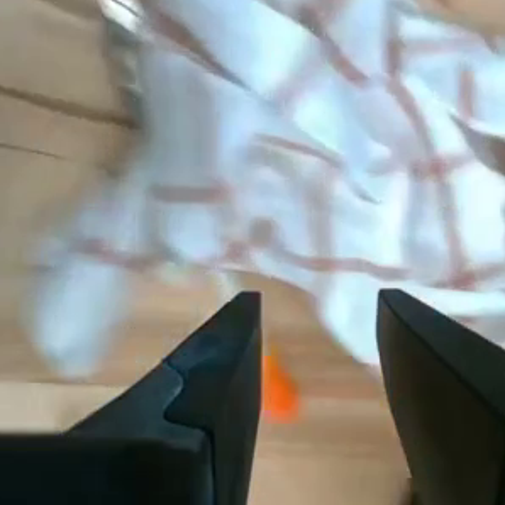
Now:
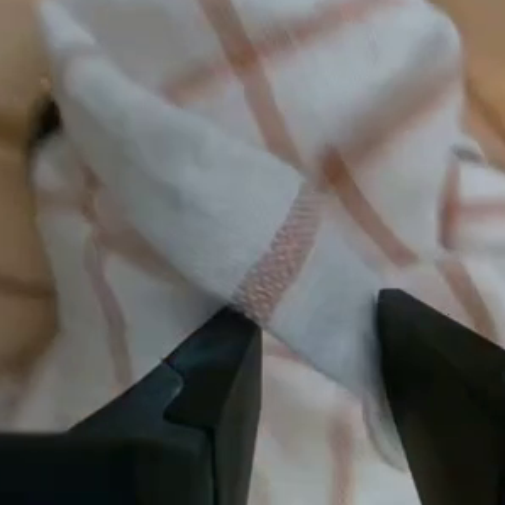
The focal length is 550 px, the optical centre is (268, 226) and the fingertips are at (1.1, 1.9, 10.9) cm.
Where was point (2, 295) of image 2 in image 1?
[102, 124]
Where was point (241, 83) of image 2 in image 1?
out of view
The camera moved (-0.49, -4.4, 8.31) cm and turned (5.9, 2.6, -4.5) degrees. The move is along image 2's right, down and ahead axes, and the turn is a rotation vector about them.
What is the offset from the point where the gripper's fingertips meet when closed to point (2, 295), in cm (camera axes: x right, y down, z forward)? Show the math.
Same point in image 1: (102, 124)
Lens distortion: small
Corrected for the turn = (102, 124) rotated by (-5.9, -2.6, 4.5) degrees = (83, 167)
Disparity in y = 167 - 295 = -128 px
Pixels from centre = 167 - 226 = -59 px
Depth = (focal length × move down - pixels from centre × move ahead) / disparity = (550 × (-4.4) - (-59) × 8.31) / (-128) = (-2420 - (-490.29)) / (-128) = -1929.71 / (-128) = 15.1 cm
Right of the camera = (x - centre x) × depth / focal length = (2 - 268) × 15.1 / 550 = -7.3 cm
Down from the camera = (y - centre y) × depth / focal length = (295 - 226) × 15.1 / 550 = 1.9 cm
From the fingertips = (right, down, depth) - fingertips = (-7.3, 1.9, 15.1) - (1.1, 1.9, 10.9) = (-8.4, 0.0, 4.2) cm
Would closing now pinch that exact spot? no
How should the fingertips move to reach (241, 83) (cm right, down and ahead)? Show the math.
Same point in image 1: out of view, so can't triangulate
Depth ≈ 12.2 cm
Right of the camera = (x - centre x) × depth / focal length = (241 - 268) × 12.2 / 550 = -0.6 cm
Down from the camera = (y - centre y) × depth / focal length = (83 - 226) × 12.2 / 550 = -3.2 cm
From the fingertips = (right, down, depth) - fingertips = (-0.6, -3.2, 12.2) - (1.1, 1.9, 10.9) = (-1.7, -5.1, 1.3) cm
Would closing now pinch that exact spot? no
